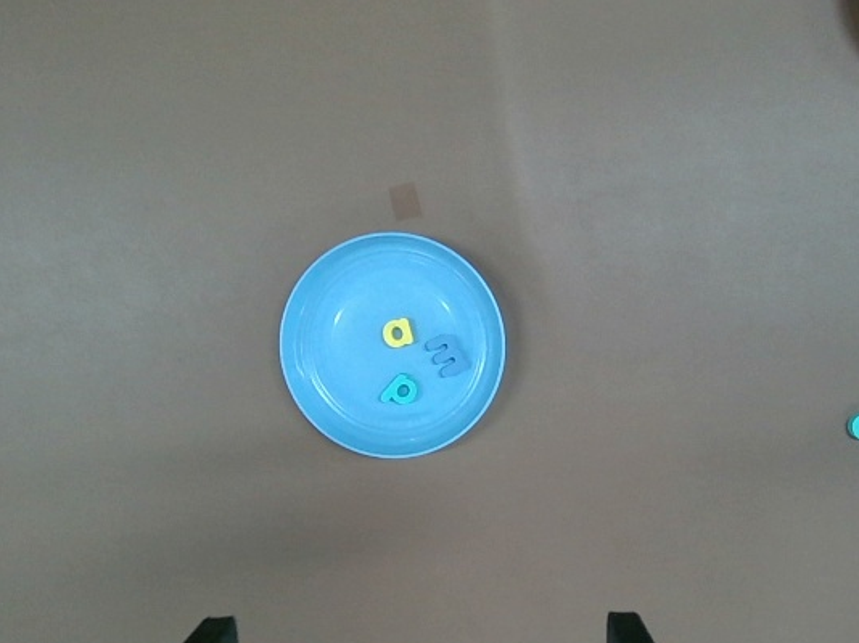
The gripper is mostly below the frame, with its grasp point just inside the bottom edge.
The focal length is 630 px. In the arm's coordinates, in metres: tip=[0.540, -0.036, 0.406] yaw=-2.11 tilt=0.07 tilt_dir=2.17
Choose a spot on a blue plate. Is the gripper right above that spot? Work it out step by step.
Blue plate: pixel (390, 396)
Where the gripper would land: (466, 393)
Offset right in the picture: about -0.070 m
Offset up in the picture: about -0.002 m
Picture right, in the arm's axes = (cos(yaw), sin(yaw)) = (cos(-2.11), sin(-2.11)) = (-0.513, -0.858)
Picture up, in the arm's axes = (-sin(yaw), cos(yaw)) = (0.858, -0.513)
Move = offset right * picture right + offset up * picture up = -0.070 * (-0.513, -0.858) + (-0.002) * (0.858, -0.513) = (0.034, 0.061) m
Target = tip + move = (0.540, -0.036) + (0.034, 0.061) = (0.574, 0.025) m
Length of the move = sqrt(0.034^2 + 0.061^2) = 0.070 m
Lined up (within 0.02 m)? 0.070 >= 0.02, so no
